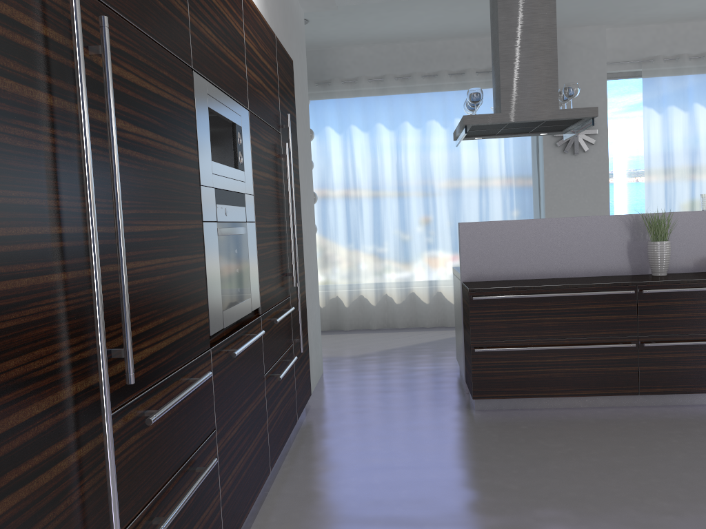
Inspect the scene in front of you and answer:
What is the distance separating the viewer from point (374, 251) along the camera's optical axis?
24.8 feet

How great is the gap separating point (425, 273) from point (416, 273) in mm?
112

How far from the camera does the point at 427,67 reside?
746 centimetres

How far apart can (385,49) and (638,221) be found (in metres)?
4.16

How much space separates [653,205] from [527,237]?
3.62 meters

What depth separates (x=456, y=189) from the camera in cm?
745

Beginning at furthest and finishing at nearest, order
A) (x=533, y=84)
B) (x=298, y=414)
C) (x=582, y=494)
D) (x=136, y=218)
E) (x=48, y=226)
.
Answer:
(x=533, y=84)
(x=298, y=414)
(x=582, y=494)
(x=136, y=218)
(x=48, y=226)

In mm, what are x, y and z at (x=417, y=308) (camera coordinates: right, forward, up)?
(802, 7606, -553)

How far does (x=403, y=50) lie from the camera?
747 centimetres

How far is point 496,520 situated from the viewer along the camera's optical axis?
8.78ft

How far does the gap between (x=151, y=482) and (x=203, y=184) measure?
3.41 ft

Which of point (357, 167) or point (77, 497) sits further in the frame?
point (357, 167)

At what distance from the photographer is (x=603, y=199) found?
725 cm

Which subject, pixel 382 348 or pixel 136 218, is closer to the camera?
pixel 136 218

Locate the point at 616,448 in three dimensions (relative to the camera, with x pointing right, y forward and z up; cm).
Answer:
(148, 343, -103)

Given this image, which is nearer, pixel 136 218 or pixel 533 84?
pixel 136 218

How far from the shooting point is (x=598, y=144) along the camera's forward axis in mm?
7212

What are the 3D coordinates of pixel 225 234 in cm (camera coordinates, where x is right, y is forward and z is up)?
(-50, 243, 12)

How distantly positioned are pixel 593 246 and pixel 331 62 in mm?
4358

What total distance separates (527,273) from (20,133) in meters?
3.92

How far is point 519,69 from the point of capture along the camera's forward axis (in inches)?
178

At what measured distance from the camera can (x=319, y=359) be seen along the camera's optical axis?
17.6 feet

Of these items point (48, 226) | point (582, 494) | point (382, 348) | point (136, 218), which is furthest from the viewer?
point (382, 348)
